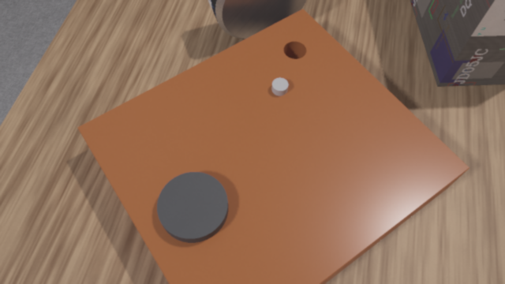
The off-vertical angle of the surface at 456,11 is 0°.
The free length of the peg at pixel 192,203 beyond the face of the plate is 1 cm.
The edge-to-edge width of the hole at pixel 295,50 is 2 cm.
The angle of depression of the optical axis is 61°.
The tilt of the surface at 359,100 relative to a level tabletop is 0°.
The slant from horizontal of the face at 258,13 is 90°.
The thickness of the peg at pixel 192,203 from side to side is 4 cm.
